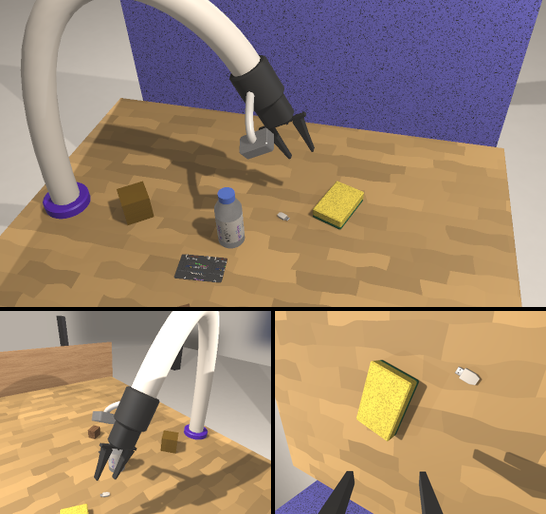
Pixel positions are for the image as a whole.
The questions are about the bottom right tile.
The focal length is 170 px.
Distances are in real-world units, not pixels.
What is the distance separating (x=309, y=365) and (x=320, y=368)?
30 mm

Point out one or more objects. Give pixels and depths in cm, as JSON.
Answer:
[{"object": "plug", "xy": [467, 376], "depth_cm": 18.2}, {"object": "sponge", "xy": [386, 398], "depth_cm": 21.6}]

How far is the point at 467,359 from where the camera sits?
0.182 metres

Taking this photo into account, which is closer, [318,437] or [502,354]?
[502,354]

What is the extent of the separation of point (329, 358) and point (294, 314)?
96 millimetres

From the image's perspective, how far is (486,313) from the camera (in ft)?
0.533

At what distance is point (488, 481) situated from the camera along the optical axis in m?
0.218

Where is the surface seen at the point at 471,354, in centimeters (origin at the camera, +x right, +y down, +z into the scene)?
(6.3, -6.0, 17.9)

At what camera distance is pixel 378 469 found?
30.8 centimetres

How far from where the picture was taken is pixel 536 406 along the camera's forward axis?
170 millimetres

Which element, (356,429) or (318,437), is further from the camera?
(318,437)

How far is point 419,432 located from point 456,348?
0.118m

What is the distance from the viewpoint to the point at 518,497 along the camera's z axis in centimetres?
20.8

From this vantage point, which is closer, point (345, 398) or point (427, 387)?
point (427, 387)

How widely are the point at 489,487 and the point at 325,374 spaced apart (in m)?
0.303

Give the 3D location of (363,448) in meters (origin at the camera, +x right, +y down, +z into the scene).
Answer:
(-0.087, 0.066, 0.307)

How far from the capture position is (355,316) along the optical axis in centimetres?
22.4

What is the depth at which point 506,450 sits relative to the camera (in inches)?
7.71
